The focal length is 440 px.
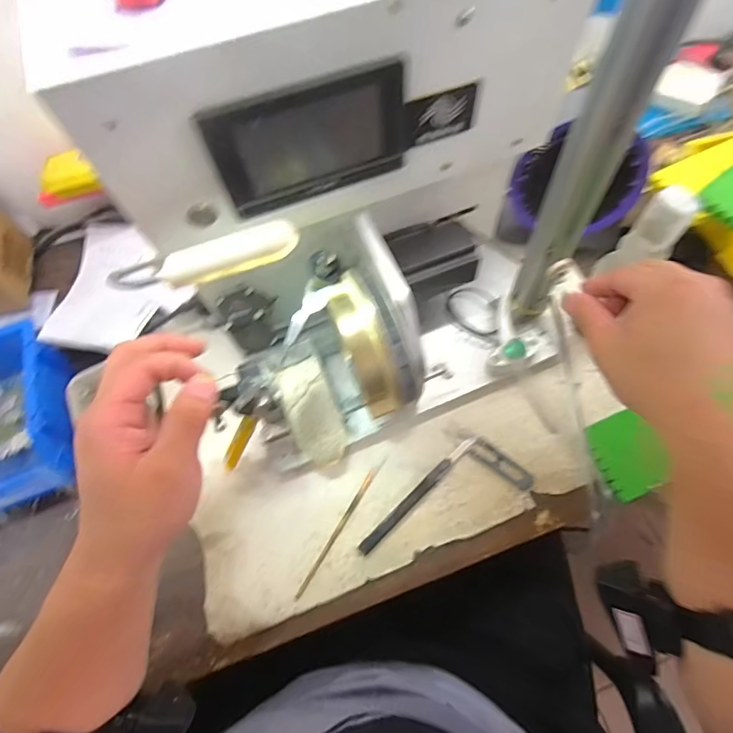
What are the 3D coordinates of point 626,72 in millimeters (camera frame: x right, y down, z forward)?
(154, -173, 249)

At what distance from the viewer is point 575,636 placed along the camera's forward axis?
45.8 centimetres

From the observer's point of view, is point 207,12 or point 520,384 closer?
point 207,12

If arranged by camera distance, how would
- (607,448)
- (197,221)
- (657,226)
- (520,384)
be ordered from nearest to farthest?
(197,221)
(657,226)
(607,448)
(520,384)

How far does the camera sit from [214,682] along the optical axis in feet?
1.474

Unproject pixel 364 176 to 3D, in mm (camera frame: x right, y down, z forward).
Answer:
(-1, -148, 338)

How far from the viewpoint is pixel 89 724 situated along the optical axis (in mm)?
291

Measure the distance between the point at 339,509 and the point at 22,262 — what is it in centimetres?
51.8

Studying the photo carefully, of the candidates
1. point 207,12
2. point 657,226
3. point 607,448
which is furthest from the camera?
point 607,448

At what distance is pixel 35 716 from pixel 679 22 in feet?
1.781

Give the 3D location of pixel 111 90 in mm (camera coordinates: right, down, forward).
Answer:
(-132, -143, 229)

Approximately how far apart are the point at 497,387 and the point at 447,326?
0.089 metres

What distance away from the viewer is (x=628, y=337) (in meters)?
0.286

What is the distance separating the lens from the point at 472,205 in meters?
0.487

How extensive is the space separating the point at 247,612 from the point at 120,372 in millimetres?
274

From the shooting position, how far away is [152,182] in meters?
0.288

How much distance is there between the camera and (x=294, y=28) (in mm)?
237

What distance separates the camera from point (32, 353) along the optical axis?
479mm

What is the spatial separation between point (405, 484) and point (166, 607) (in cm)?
25.1

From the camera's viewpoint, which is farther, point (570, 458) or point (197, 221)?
point (570, 458)

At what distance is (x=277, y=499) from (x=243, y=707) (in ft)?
0.659

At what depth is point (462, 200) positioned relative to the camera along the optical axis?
0.475 metres

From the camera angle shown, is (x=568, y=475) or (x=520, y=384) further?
(x=520, y=384)
